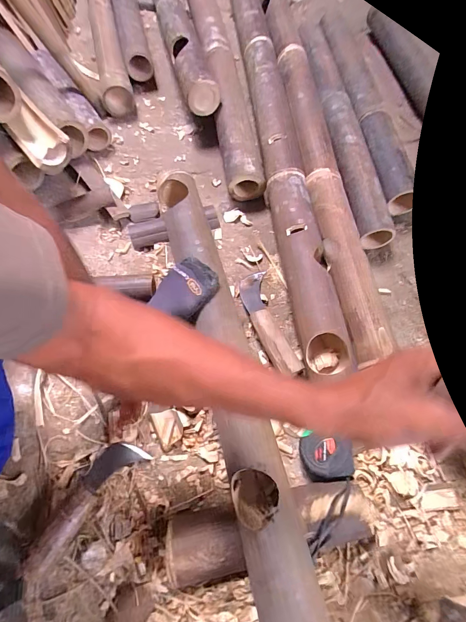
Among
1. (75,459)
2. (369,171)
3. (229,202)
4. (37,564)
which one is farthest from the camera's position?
(229,202)

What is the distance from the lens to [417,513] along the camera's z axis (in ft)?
1.534

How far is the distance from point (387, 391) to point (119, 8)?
4.458ft

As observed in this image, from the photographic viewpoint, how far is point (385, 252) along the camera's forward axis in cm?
65.4

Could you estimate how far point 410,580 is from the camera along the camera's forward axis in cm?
44.2

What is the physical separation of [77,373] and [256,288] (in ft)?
1.281

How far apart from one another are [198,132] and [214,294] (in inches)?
19.72

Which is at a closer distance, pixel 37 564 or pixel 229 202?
pixel 37 564

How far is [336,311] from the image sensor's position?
0.545m

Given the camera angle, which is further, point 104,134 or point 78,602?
point 104,134

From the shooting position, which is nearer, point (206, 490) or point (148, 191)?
point (206, 490)

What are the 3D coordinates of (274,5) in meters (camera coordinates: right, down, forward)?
(0.105, -0.771, 0.813)

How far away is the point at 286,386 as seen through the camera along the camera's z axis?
0.864ft

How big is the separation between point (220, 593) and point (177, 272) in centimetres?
45.9

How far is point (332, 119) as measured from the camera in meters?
0.702

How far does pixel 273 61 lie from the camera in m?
0.732

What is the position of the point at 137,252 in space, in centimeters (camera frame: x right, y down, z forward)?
(-19.8, -12.2, 66.8)

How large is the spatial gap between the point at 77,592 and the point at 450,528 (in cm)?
53.4

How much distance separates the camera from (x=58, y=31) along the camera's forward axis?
3.287 feet

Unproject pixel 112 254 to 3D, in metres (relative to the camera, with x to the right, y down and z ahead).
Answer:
(-0.251, -0.119, 0.670)

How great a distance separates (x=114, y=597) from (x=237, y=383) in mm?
415

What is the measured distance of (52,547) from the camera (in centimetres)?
43.4

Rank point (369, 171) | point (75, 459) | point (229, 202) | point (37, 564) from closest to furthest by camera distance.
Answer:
point (37, 564) → point (75, 459) → point (369, 171) → point (229, 202)
